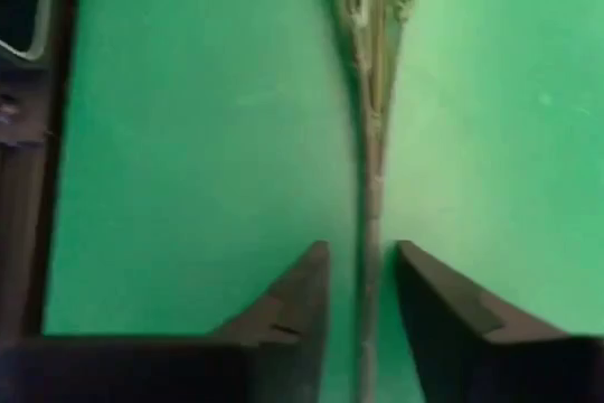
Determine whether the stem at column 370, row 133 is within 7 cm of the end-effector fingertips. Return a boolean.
True
